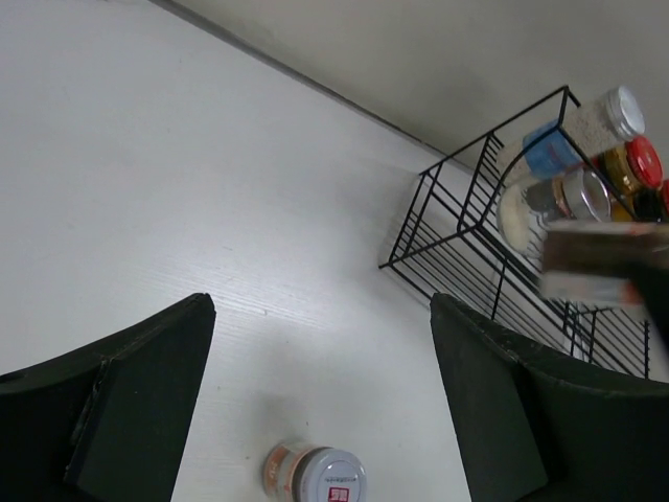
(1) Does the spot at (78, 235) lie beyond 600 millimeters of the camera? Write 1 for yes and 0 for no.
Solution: 0
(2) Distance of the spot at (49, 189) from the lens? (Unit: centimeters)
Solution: 36.7 centimeters
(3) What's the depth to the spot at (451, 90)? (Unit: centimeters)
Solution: 60.2 centimeters
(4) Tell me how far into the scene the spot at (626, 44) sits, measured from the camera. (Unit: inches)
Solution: 20.3 inches
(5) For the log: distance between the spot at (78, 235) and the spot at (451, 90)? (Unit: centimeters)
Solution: 51.9 centimeters
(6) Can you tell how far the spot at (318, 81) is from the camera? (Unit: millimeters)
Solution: 590 millimeters
